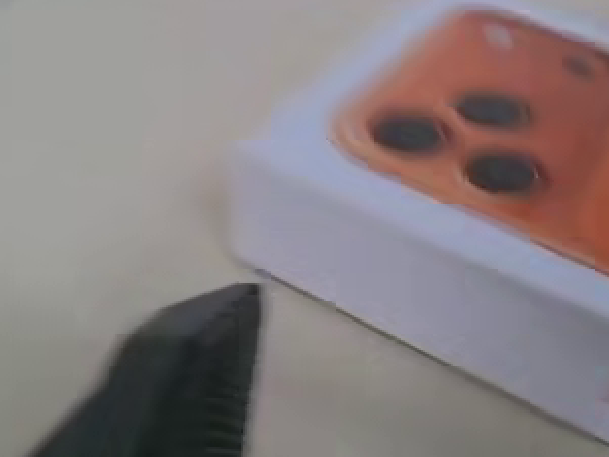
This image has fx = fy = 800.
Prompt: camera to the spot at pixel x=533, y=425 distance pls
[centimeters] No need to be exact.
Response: around 13 cm

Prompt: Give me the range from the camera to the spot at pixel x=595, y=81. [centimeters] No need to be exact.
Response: around 17 cm

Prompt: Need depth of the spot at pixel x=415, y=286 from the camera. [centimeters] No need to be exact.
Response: around 14 cm

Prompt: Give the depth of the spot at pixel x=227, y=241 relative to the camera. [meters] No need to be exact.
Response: around 0.16 m

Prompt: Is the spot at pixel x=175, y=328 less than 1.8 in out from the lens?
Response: no

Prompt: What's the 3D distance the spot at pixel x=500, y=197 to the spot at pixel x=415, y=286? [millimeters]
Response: around 22 mm

